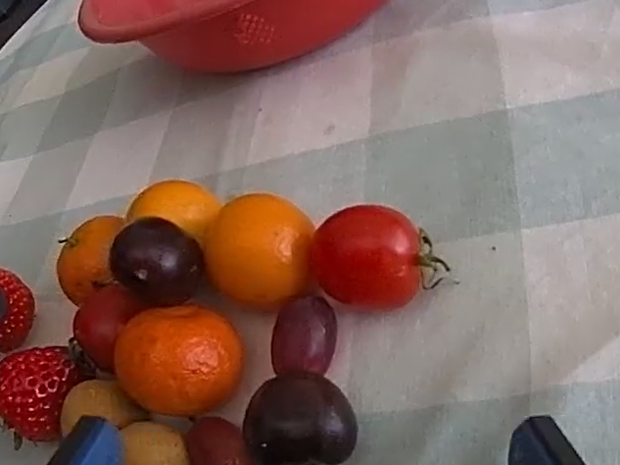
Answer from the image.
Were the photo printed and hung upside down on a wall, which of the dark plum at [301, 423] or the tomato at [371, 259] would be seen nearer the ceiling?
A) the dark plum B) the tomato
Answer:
A
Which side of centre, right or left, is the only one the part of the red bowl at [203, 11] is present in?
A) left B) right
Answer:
A
